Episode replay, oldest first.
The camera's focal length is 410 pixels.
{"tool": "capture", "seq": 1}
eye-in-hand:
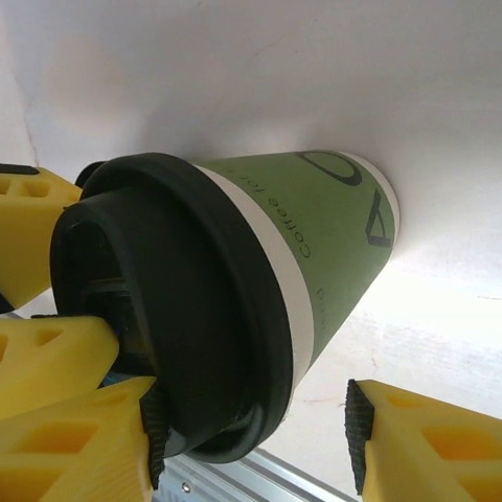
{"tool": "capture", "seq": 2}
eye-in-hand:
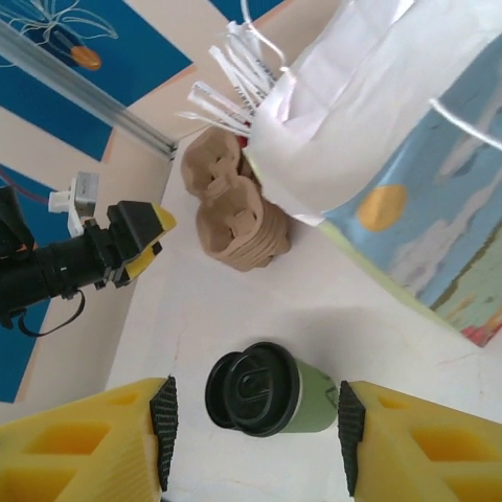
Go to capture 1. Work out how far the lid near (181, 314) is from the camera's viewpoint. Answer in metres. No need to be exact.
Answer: 0.09 m
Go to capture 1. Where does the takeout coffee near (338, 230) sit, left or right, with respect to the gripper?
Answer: Right
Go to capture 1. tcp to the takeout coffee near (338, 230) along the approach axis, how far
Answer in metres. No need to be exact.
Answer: 0.04 m
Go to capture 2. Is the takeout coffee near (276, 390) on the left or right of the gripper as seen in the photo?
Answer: Right
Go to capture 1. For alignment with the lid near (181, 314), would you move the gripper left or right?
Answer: Left
